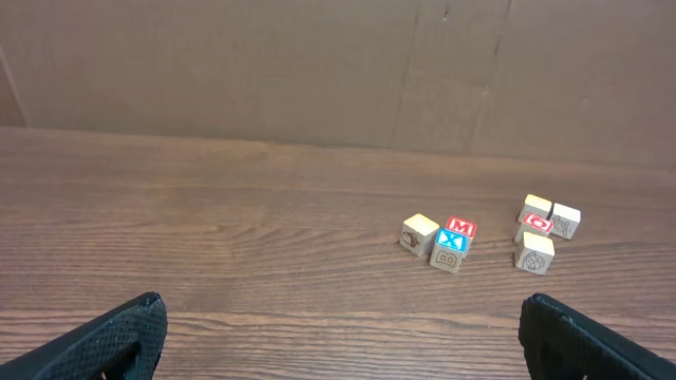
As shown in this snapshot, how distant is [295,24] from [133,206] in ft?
1.136

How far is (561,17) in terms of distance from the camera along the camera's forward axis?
53.8 cm

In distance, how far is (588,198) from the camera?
0.534 meters

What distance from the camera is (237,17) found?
0.516 m

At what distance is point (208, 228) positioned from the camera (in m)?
0.382

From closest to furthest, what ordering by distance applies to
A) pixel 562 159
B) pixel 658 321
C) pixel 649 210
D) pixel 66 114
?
pixel 658 321 < pixel 649 210 < pixel 66 114 < pixel 562 159

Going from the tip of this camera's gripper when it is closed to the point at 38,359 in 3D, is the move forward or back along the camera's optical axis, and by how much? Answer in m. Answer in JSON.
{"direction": "back", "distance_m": 0.036}

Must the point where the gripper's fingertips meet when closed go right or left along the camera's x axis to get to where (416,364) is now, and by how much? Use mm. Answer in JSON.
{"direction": "right", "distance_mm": 61}

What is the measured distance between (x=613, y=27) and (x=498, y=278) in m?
0.491

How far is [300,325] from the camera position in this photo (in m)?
0.284

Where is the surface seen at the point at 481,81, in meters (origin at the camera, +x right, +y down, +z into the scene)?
(0.241, -0.186, 0.582)

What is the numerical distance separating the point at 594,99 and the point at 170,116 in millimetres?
751

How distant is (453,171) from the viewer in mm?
572

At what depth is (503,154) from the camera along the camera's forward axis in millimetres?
656

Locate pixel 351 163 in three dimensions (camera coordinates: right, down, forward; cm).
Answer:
(1.9, -4.6, 56.2)

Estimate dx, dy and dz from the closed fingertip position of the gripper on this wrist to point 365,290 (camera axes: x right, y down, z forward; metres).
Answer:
(0.026, 0.061, 0.231)

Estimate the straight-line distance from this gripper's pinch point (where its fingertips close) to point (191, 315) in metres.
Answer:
0.232

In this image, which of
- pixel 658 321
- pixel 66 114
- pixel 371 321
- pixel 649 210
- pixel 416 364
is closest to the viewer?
pixel 416 364

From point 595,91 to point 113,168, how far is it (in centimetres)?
79.3

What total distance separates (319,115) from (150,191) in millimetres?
294

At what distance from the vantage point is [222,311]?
28.7cm

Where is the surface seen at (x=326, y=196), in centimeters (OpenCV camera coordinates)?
(-1.7, 0.8, 46.5)

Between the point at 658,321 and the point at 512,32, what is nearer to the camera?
the point at 658,321

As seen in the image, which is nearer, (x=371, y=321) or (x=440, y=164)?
(x=371, y=321)

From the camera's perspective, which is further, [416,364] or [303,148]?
[303,148]

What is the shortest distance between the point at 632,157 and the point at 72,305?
908 mm

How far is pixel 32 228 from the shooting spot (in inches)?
13.83
